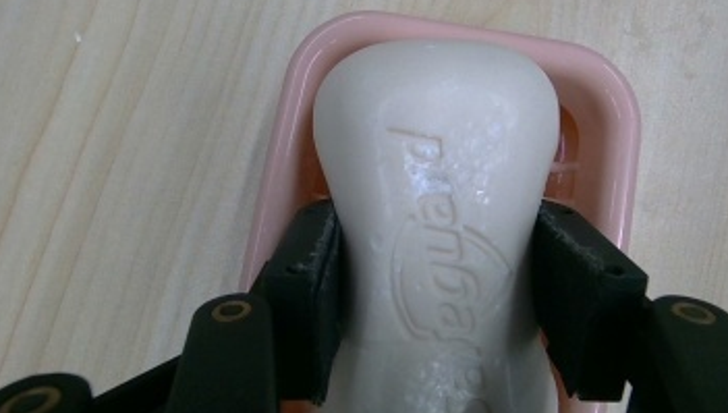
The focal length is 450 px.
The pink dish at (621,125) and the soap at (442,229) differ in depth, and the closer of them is the soap.
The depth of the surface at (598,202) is 10.0 centimetres.
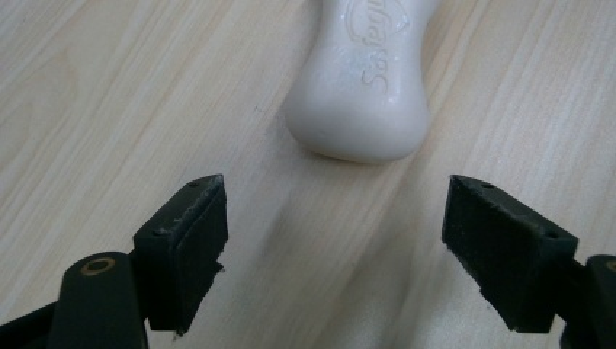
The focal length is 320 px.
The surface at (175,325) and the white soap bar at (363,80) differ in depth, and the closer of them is the surface at (175,325).
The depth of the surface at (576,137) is 12.5 centimetres.
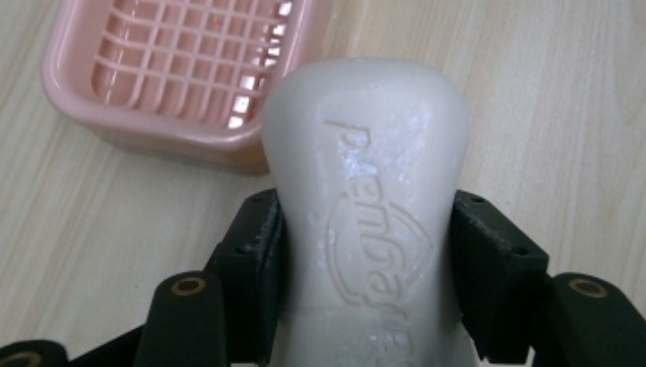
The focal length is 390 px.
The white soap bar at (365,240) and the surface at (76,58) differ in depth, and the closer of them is the white soap bar at (365,240).
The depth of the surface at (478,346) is 7.2 centimetres.
